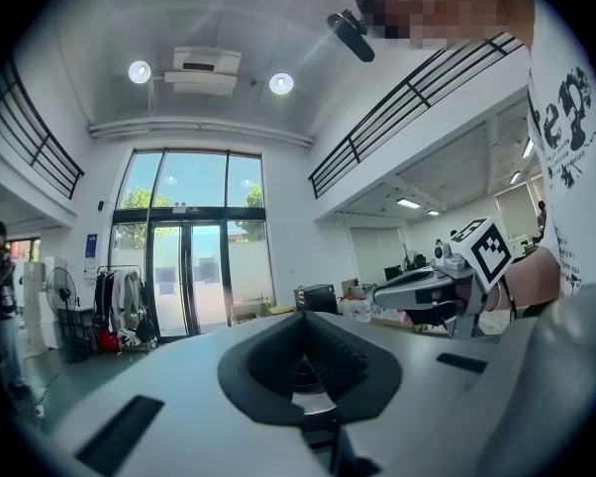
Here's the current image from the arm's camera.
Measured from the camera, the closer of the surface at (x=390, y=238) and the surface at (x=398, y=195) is the surface at (x=398, y=195).
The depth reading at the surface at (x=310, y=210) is 459 centimetres.
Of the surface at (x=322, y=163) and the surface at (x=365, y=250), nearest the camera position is the surface at (x=322, y=163).
